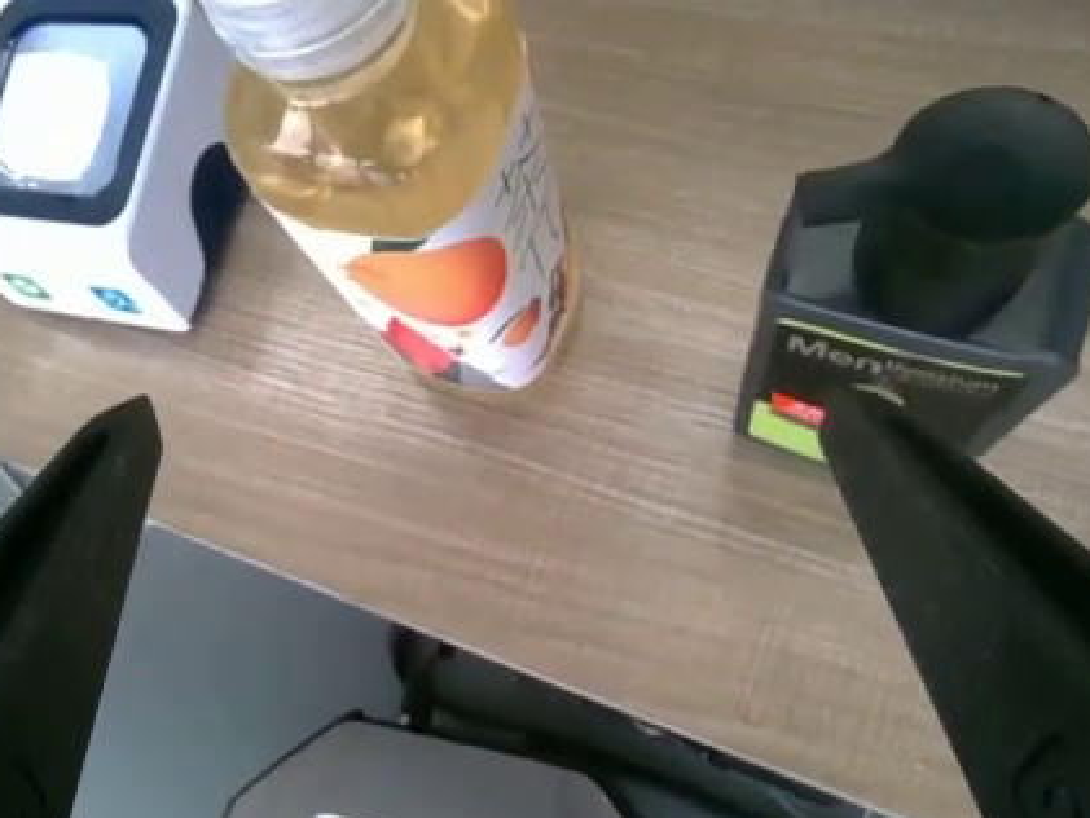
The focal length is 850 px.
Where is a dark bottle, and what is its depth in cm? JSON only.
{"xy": [928, 273], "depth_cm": 15.8}
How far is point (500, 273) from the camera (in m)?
0.21
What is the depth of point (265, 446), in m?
0.32
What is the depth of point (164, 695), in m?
1.08
